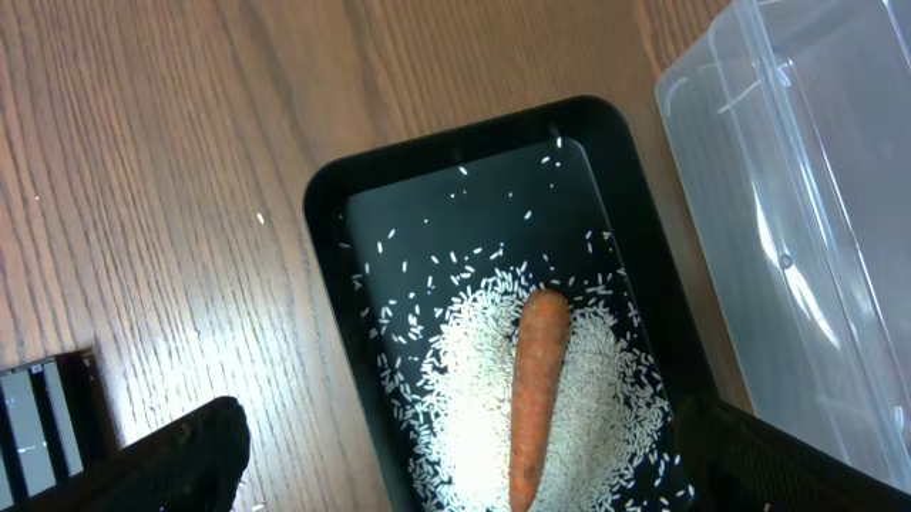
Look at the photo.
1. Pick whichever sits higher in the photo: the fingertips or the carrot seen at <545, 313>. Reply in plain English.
In the photo, the carrot seen at <545, 313> appears higher than the fingertips.
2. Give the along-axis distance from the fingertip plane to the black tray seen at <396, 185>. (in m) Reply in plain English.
The black tray seen at <396, 185> lies ahead of the gripper tips, along the gripper axis, by 0.20 m.
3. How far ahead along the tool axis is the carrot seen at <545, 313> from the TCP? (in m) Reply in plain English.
Looking down the gripper's axis, the fingertips are behind the carrot seen at <545, 313> by 0.15 m.
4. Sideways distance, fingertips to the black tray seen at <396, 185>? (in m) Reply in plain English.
With respect to the gripper tips, the lateral displacement of the black tray seen at <396, 185> is 0.04 m to the left.
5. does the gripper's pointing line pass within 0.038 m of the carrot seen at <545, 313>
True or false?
False.
